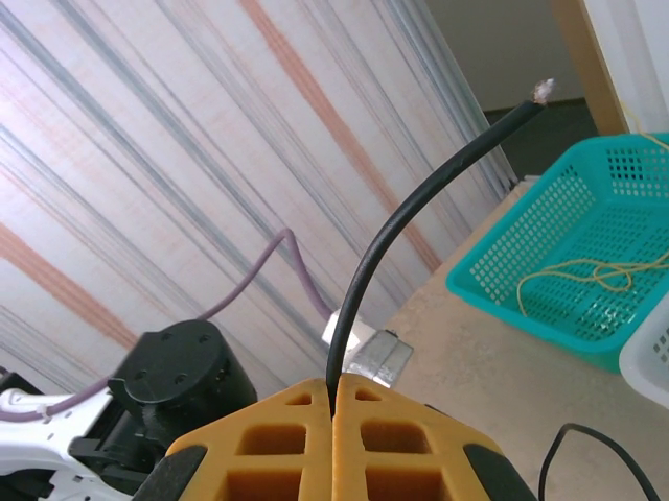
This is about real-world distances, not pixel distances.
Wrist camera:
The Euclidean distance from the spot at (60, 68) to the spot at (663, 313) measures 794 millimetres.
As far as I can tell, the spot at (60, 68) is 580 millimetres from the camera.
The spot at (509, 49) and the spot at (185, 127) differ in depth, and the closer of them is the spot at (185, 127).
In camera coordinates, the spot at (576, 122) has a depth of 2295 millimetres.
